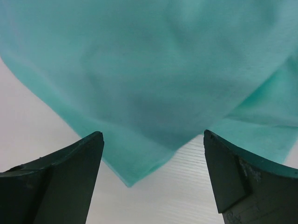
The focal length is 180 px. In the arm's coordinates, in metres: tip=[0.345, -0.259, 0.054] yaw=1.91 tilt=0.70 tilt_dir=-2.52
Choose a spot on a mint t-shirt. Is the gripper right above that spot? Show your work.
Mint t-shirt: pixel (139, 84)
Spot straight below the gripper: (160, 124)
Error right in the picture ~ -0.021 m
Error up in the picture ~ 0.040 m
Picture right, in the arm's axes = (cos(yaw), sin(yaw)) = (cos(1.91), sin(1.91)) = (-0.333, 0.943)
Picture up, in the arm's axes = (-sin(yaw), cos(yaw)) = (-0.943, -0.333)
Move = error right * picture right + error up * picture up = -0.021 * (-0.333, 0.943) + 0.040 * (-0.943, -0.333) = (-0.031, -0.033) m
Target = tip + move = (0.345, -0.259) + (-0.031, -0.033) = (0.314, -0.292) m
Distance to move = sqrt((-0.031)**2 + (-0.033)**2) = 0.045 m
Lined up (within 0.02 m)? 0.045 >= 0.02, so no
